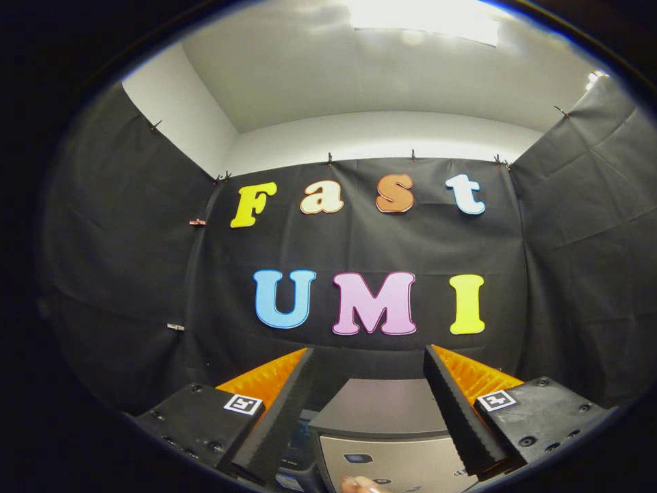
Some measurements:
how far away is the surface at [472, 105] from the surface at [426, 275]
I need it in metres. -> 2.372 metres
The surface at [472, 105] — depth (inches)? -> 63.4 inches
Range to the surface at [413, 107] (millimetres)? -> 1865 millimetres
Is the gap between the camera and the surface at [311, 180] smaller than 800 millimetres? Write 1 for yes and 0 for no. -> 0
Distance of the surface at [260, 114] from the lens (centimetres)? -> 213.1 centimetres
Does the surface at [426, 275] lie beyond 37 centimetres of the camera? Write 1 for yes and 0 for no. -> 1
